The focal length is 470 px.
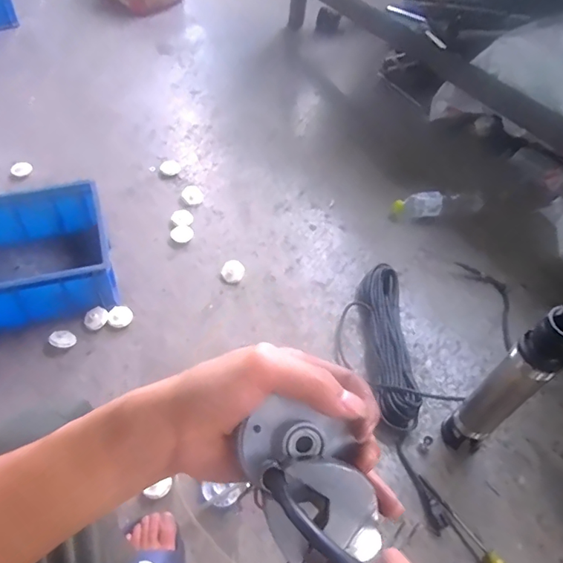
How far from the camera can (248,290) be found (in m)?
1.145

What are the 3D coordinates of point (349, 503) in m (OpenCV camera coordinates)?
(0.036, 0.120, 0.251)

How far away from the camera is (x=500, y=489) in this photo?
0.887m

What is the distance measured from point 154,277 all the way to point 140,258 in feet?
0.258

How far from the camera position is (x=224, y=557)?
0.749 m

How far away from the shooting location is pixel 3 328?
946mm

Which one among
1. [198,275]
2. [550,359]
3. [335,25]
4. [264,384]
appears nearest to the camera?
[264,384]

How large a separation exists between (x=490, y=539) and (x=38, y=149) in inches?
61.99

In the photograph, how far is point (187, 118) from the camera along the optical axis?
163.6cm

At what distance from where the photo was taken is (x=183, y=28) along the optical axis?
7.168 ft

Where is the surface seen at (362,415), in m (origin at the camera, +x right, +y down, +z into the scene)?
(0.044, 0.075, 0.263)

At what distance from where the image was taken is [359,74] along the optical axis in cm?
224.8

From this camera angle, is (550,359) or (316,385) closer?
(316,385)

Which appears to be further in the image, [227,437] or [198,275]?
[198,275]

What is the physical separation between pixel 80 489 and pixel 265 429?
11.9cm

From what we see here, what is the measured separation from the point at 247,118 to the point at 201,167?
34.1cm

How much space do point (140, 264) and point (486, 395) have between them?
32.25 inches

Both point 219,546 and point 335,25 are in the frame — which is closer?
point 219,546

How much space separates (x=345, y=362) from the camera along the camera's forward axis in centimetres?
102.9

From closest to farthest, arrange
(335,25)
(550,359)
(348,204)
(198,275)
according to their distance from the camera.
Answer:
(550,359) < (198,275) < (348,204) < (335,25)

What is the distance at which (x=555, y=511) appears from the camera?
0.878 metres

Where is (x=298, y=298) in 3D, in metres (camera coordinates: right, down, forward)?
(0.036, 0.043, 1.148)

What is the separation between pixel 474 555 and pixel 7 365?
3.181 feet
